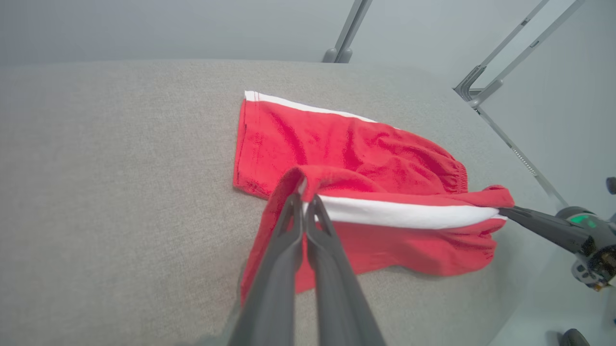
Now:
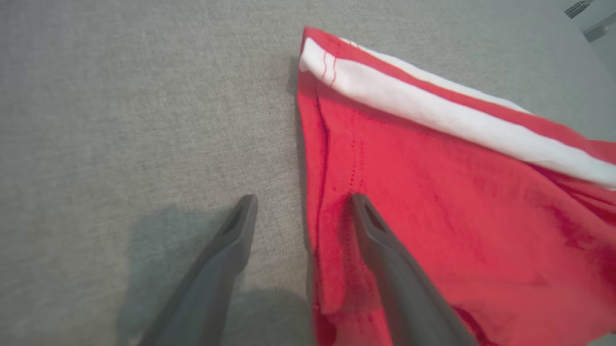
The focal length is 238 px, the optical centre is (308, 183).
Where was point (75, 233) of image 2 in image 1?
[177, 147]
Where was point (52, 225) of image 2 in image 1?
[170, 144]
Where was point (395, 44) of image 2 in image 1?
[306, 101]
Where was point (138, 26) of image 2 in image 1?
[196, 95]
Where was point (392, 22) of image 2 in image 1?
[306, 92]
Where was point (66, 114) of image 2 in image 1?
[174, 118]
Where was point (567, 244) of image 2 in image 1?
[401, 178]
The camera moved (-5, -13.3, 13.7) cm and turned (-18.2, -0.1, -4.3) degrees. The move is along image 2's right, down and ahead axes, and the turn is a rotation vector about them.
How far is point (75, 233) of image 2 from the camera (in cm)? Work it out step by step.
In image 1: (177, 147)
Lens distortion: too large to triangulate
Depth by eye ≈ 7.2 cm
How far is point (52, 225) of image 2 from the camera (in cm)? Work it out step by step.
In image 1: (170, 144)
Lens distortion: too large to triangulate
Depth by eye ≈ 7.0 cm
